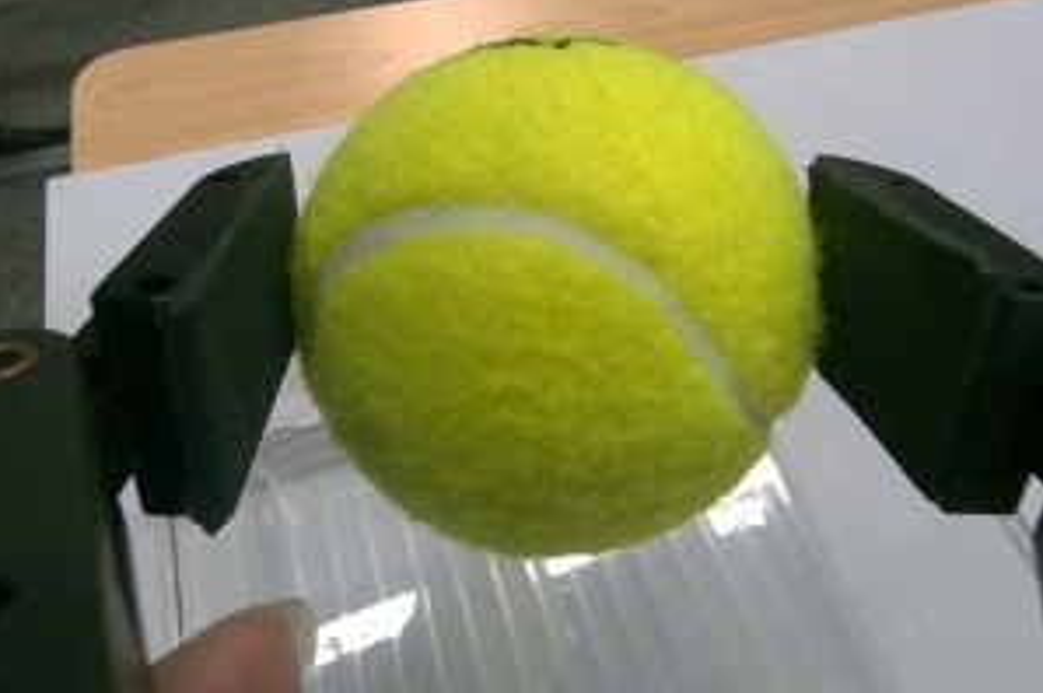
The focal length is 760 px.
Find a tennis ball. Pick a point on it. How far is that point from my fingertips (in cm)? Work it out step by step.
Where the fingertips would meet: pixel (533, 240), depth: about 10.8 cm
Tennis ball: pixel (554, 260), depth: about 6.6 cm
Ahead = object depth - fingertip depth = 6.6 - 10.8 = -4.2 cm
Right of the fingertips: about 0.0 cm
Down from the fingertips: about 0.4 cm
Total distance = sqrt(ahead^2 + right^2 + down^2) = sqrt((-4.2)^2 + 0.0^2 + 0.4^2) = 4.2 cm
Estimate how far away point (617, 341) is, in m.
0.067
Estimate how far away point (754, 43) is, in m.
0.384
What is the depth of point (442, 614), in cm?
19.4
